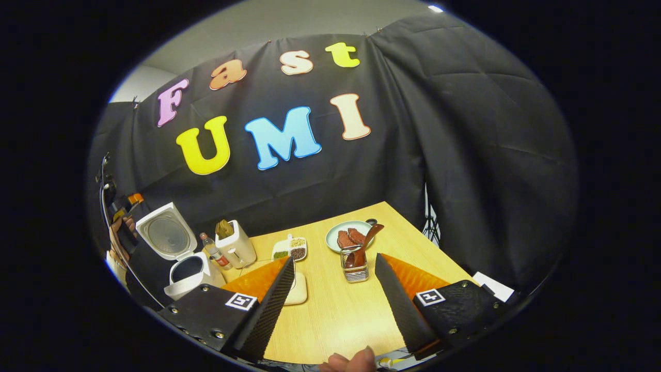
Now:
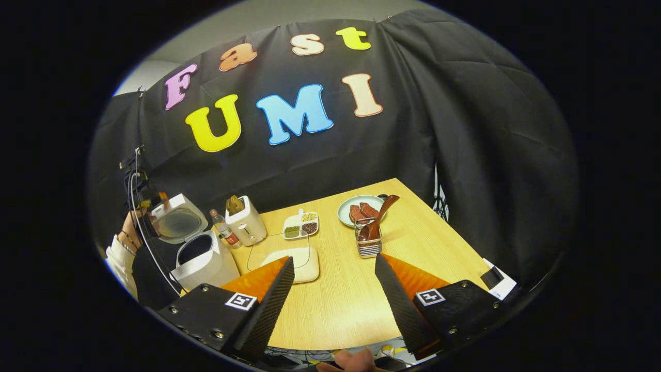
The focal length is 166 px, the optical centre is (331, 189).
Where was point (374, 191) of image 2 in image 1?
[362, 216]
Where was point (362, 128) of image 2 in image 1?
[350, 152]
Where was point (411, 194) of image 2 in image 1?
[399, 217]
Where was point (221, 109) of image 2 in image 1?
[211, 131]
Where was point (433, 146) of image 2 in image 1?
[421, 167]
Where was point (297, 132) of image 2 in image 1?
[285, 157]
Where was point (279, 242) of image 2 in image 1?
hidden
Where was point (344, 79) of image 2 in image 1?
[332, 100]
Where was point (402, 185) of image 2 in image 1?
[390, 208]
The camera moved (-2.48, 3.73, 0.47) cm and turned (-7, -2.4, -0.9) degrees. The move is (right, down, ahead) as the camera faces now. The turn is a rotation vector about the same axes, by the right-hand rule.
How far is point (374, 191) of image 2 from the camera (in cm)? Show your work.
In image 1: (362, 216)
Lens distortion: small
Corrected for the turn = (362, 216) rotated by (7, 2.4, 0.9) degrees = (369, 196)
Parallax in x = 369 - 374 = -5 px, too small to triangulate
Depth ≈ 77.9 cm
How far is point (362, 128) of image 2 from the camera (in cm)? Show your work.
In image 1: (350, 152)
Lens distortion: too large to triangulate
Depth ≈ 80.1 cm
